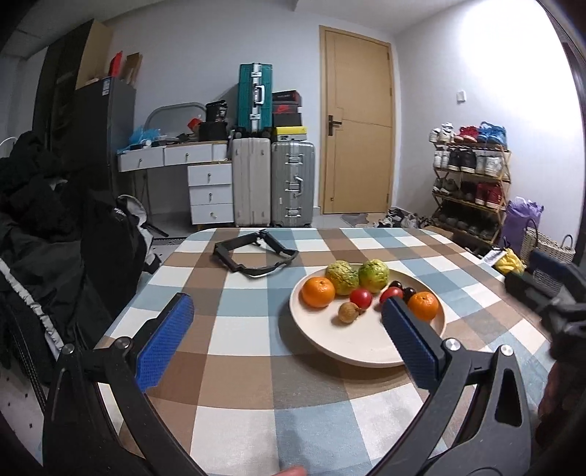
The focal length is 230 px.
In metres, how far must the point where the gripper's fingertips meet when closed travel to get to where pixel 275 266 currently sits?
0.221

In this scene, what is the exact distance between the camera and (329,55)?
1859 millimetres

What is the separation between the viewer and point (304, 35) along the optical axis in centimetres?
174.2

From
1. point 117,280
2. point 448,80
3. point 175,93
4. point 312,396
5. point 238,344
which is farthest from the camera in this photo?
point 175,93

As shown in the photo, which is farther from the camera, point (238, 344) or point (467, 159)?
point (467, 159)

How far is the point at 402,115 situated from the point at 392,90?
32.8 cm

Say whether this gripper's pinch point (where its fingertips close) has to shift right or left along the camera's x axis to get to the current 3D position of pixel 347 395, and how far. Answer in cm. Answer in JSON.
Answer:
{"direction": "right", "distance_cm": 5.4}

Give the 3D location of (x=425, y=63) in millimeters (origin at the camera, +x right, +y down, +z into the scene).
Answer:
(1467, -1758, 1541)

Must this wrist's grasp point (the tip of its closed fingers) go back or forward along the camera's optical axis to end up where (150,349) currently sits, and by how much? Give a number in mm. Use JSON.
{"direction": "back", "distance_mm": 68}

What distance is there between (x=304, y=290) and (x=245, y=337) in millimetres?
93

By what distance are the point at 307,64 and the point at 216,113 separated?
3.797 feet

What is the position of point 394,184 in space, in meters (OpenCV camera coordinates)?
(1.288, -0.539, 2.447)

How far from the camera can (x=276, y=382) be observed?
0.556 feet

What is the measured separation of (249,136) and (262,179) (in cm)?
36.2

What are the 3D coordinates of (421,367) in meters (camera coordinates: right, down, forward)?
(0.051, 0.052, 0.062)

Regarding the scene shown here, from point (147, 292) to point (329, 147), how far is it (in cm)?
223.7

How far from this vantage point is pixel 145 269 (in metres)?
0.730

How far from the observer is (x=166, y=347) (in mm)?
75

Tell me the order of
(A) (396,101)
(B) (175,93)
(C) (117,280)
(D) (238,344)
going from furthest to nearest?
(A) (396,101)
(B) (175,93)
(C) (117,280)
(D) (238,344)

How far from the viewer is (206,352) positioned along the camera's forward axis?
0.651 feet

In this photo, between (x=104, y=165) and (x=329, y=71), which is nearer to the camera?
(x=104, y=165)

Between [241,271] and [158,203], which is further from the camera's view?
[158,203]

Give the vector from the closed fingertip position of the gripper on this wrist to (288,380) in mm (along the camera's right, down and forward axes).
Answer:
(2, 103, 41)

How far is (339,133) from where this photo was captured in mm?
2172

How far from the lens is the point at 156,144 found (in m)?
1.475

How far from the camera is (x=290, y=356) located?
202 mm

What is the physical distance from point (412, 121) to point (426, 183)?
0.725m
